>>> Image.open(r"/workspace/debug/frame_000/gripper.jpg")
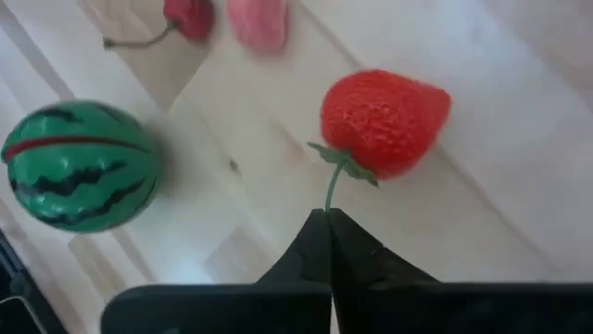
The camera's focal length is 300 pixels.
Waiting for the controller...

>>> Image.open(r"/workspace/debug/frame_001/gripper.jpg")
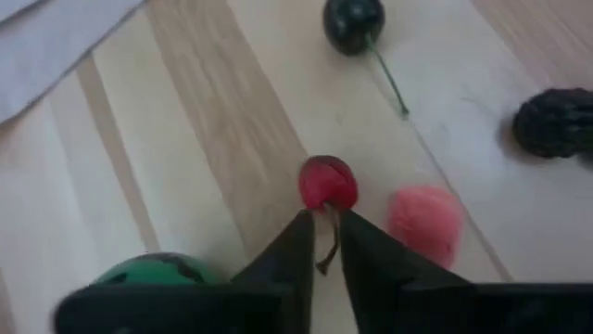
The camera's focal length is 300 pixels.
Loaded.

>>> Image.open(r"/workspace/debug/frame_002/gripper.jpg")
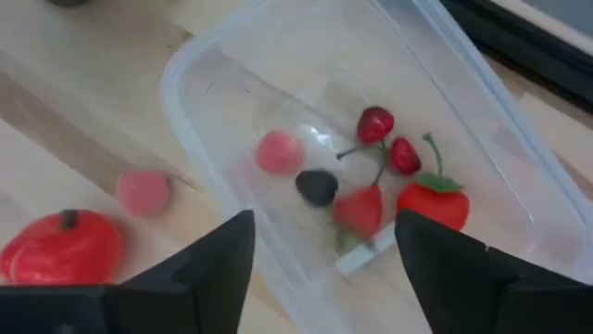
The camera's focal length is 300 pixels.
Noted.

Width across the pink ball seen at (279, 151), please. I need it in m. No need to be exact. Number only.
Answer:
0.03
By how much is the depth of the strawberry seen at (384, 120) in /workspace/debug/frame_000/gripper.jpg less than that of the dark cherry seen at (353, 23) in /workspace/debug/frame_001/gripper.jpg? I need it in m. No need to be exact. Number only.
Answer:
0.02
